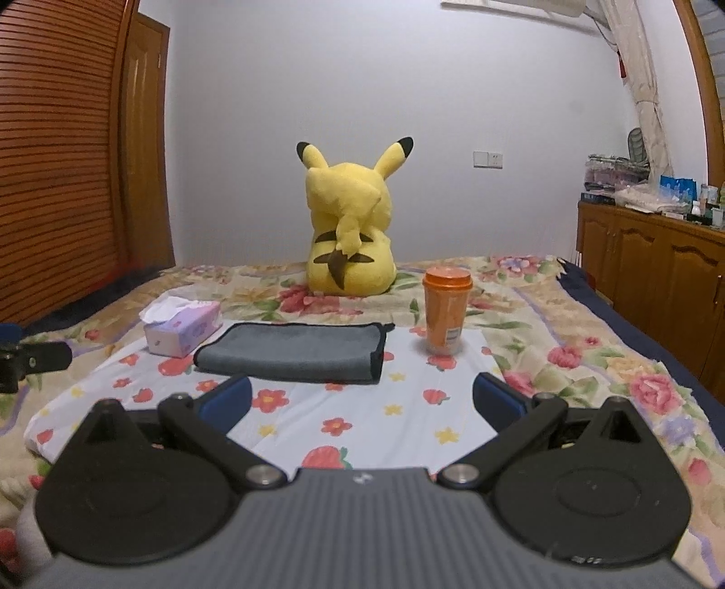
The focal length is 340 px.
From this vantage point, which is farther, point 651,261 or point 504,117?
point 504,117

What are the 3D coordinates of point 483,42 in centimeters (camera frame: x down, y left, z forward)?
(-145.5, -67.4, 141.3)

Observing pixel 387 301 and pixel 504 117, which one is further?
pixel 504 117

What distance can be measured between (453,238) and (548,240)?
589 mm

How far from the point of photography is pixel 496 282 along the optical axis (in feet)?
3.143

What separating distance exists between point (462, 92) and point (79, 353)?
197.5 centimetres

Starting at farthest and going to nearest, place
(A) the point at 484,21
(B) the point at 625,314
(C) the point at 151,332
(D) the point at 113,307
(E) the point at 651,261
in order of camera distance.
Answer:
(A) the point at 484,21, (B) the point at 625,314, (E) the point at 651,261, (D) the point at 113,307, (C) the point at 151,332

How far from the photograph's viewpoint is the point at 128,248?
949 mm

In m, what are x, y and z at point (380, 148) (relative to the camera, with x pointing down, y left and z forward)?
(-0.810, -0.083, 1.692)

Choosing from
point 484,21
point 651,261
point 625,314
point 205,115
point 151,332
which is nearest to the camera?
point 151,332

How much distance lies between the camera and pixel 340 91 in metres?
1.596

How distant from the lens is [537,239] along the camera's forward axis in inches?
69.29

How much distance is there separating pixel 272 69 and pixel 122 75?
1.038 m

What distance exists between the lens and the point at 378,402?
42.2 cm

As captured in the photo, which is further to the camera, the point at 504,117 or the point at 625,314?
the point at 504,117

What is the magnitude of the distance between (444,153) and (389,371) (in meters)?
1.525

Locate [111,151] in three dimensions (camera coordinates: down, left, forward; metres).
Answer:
(-0.492, 0.852, 0.804)

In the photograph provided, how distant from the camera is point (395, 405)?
414 millimetres

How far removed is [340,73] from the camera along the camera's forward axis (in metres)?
1.557

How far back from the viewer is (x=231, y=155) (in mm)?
1751

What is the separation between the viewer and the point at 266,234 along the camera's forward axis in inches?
74.71

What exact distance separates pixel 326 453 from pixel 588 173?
1993mm

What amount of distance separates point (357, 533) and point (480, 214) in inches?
74.70
